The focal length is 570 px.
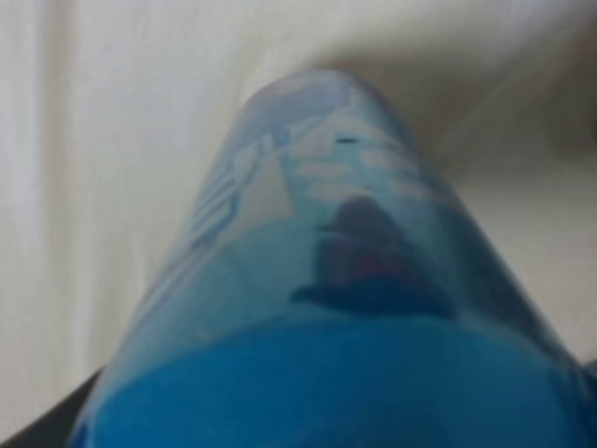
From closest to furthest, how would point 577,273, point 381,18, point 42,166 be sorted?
point 381,18
point 42,166
point 577,273

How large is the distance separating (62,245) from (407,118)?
16.5 cm

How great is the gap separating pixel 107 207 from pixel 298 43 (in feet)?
0.36

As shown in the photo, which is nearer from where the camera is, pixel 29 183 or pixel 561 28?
pixel 561 28

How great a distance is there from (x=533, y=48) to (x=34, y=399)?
292 millimetres

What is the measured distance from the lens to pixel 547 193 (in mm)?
254

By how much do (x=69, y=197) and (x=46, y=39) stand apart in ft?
0.22

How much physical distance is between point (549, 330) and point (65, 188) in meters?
0.23

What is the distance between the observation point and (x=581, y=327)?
0.28m

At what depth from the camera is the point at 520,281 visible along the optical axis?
0.27 meters

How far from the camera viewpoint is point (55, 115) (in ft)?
0.78

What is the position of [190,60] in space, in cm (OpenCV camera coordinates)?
(-4.3, -6.4, 22.8)

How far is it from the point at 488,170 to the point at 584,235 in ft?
0.19

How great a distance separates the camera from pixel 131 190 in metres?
0.25

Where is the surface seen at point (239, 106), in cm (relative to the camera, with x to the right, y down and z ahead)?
(-2.4, -4.7, 23.6)

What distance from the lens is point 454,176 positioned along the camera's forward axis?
0.25 m

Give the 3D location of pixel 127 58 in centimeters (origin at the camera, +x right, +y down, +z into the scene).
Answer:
(-6.8, -6.5, 22.8)

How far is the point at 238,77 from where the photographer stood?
0.23m

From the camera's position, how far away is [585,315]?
11.07 inches

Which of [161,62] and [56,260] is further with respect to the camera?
[56,260]

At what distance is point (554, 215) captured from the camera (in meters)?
0.26

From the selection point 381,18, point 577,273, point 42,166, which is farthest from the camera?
point 577,273

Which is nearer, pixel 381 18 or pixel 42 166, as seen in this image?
pixel 381 18
